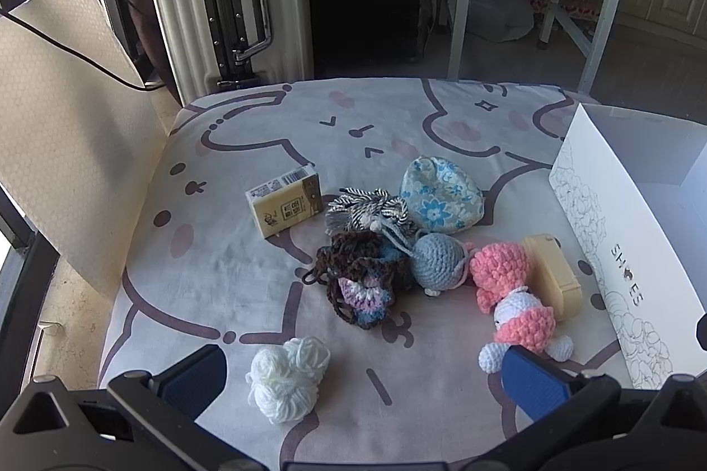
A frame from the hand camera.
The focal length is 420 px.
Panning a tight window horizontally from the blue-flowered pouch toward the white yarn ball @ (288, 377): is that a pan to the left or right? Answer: left
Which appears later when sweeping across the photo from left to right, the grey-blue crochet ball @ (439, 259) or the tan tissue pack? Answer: the grey-blue crochet ball
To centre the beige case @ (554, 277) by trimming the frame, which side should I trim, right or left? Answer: left
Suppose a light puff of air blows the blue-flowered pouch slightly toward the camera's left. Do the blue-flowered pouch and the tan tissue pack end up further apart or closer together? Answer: closer together
